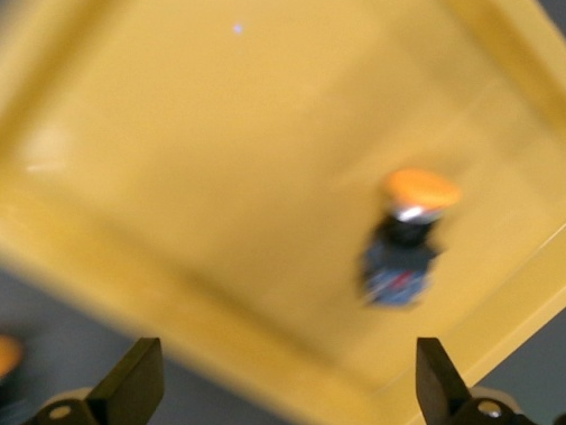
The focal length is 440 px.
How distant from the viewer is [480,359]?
29.2cm

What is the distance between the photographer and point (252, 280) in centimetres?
28.4

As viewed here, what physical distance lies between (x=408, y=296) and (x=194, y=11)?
0.198m

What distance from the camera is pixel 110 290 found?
24.4 cm

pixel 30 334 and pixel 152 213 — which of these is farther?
pixel 30 334

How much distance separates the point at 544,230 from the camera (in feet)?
0.943

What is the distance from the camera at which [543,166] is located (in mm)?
268

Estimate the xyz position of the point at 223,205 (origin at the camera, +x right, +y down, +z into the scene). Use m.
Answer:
(-0.035, -0.004, 0.261)

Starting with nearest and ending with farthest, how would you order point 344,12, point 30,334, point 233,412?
point 344,12, point 30,334, point 233,412

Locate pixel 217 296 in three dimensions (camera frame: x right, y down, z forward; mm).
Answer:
(-42, 54, 285)

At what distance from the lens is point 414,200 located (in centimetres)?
24.4

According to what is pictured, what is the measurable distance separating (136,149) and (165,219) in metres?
0.044

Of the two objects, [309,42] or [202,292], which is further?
[202,292]

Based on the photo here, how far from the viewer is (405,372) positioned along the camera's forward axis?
0.326 m

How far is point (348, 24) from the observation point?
225 millimetres

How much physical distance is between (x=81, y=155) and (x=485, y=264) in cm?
26.6

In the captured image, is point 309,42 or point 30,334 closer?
point 309,42

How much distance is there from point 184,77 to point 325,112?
0.258ft

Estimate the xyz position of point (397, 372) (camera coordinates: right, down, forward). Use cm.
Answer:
(8.7, 12.2, 32.8)

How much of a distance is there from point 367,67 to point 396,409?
24.1cm

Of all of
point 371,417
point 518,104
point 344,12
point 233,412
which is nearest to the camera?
point 344,12

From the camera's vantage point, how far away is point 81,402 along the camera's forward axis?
0.115m

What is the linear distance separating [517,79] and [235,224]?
18.8 cm
